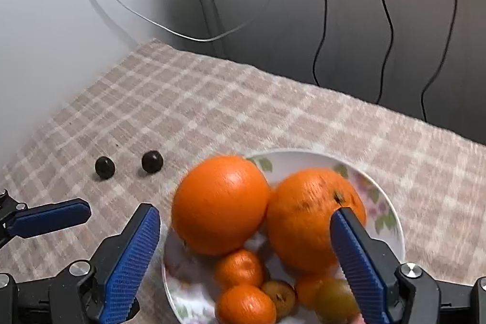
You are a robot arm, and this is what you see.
> Let me know whether the orange fruit @ <220, 200> exceeds 10 centimetres in width. Reply YES or NO.
NO.
> How far does the camera sit from the small brown-green round fruit @ <335, 306>? Tell me briefly.
I'd say 14.7 centimetres.
> Roughly how far is the small brown-green round fruit @ <335, 306> from the orange fruit @ <220, 200> in the actual scene? Tell me briefly.
Best guess: 9.7 centimetres.
